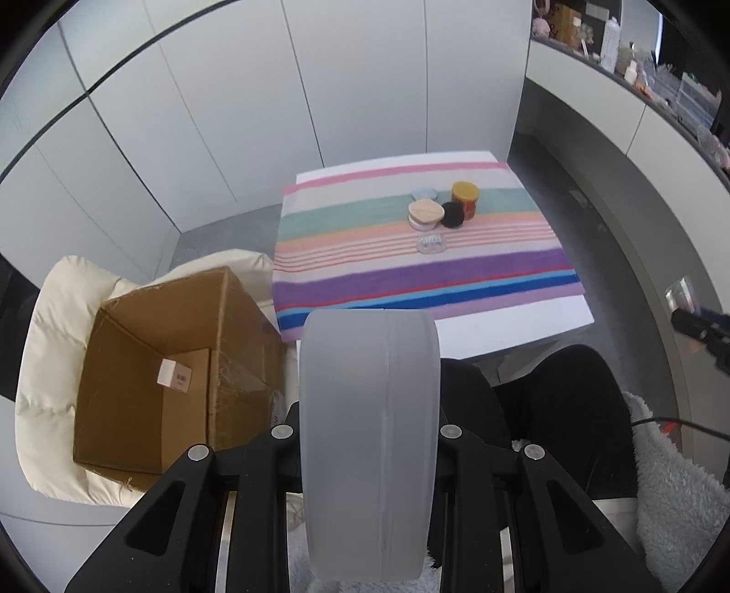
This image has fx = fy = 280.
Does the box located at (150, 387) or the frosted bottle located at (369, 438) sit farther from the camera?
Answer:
box
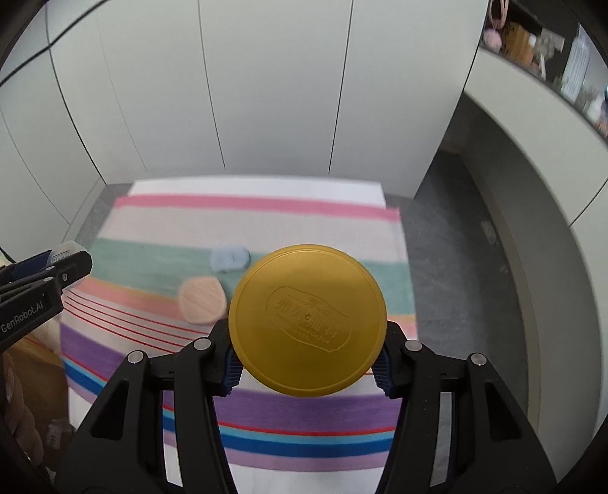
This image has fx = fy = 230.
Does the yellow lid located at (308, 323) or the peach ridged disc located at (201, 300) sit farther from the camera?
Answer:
peach ridged disc
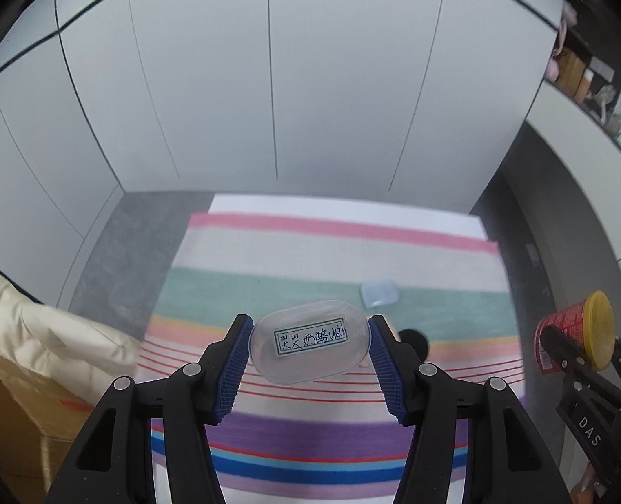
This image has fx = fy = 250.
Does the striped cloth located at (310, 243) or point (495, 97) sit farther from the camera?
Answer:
point (495, 97)
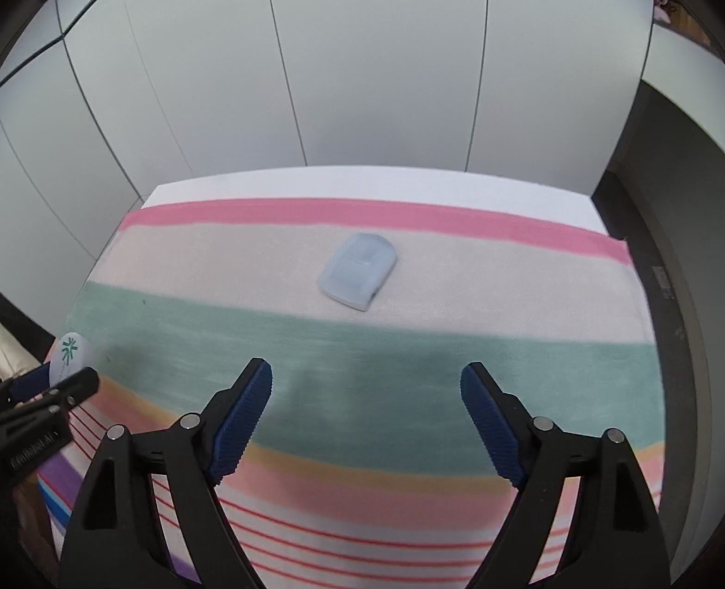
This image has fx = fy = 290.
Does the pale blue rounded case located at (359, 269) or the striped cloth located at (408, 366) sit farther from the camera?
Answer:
pale blue rounded case
